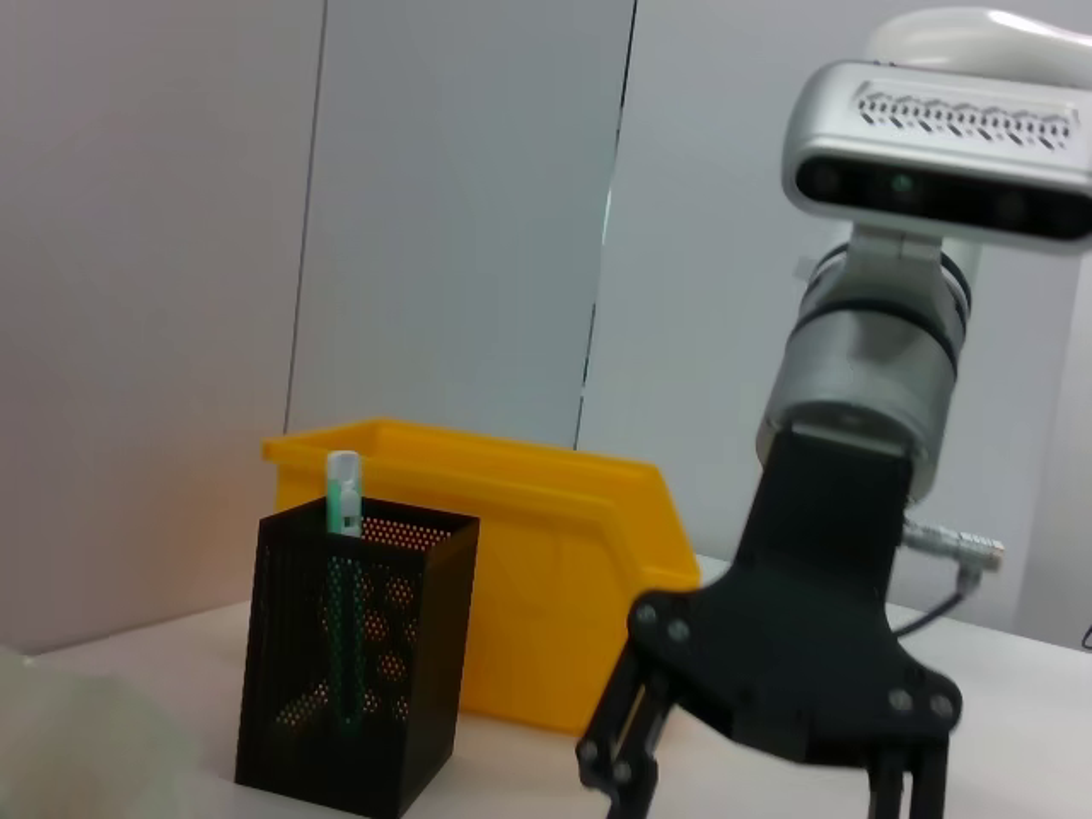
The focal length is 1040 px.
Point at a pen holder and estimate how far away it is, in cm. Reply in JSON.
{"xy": [359, 618], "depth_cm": 40.9}
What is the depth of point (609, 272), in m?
0.99
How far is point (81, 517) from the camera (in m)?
0.54
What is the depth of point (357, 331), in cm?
70.3
